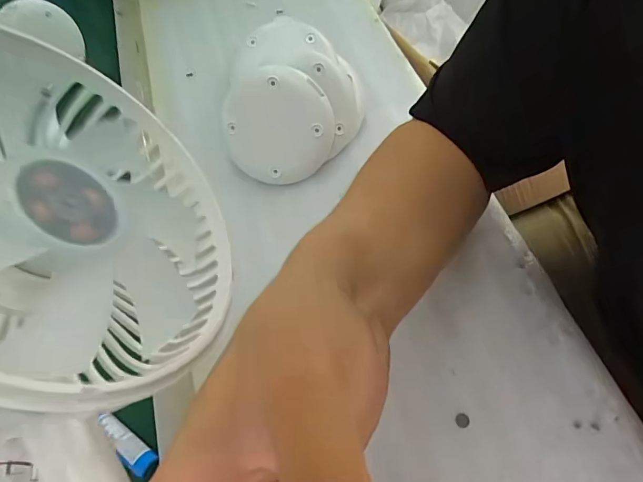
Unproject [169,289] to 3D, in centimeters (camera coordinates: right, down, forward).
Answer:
(-5.6, 1.8, 15.2)

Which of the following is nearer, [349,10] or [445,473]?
[445,473]

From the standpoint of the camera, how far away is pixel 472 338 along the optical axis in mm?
315

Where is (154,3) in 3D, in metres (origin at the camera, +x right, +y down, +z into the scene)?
(-0.255, -0.361, 0.633)

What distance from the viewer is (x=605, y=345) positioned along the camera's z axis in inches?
19.70

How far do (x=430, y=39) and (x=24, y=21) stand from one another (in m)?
0.60

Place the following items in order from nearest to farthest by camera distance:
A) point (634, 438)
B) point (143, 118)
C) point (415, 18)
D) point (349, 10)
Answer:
point (143, 118) → point (634, 438) → point (349, 10) → point (415, 18)

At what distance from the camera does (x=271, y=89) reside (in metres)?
0.38

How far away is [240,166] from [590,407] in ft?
1.17

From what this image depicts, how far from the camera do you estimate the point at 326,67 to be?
1.304 ft

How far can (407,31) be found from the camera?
0.72 metres

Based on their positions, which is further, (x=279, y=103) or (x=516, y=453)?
(x=279, y=103)

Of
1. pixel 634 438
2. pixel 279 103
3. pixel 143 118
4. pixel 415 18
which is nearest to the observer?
pixel 143 118

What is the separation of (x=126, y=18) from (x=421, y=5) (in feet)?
1.67

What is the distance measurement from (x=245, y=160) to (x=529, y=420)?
327 mm

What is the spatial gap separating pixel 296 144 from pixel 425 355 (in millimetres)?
224

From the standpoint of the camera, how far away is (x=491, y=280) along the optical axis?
1.107 feet

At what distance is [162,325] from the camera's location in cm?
14.8

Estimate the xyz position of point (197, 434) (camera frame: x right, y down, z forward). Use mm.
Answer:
(-35, 54, 116)

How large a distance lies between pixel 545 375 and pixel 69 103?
34.0cm

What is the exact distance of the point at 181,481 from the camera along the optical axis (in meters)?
0.11

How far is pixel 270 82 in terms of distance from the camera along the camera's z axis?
1.244 feet

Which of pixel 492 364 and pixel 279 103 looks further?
pixel 279 103
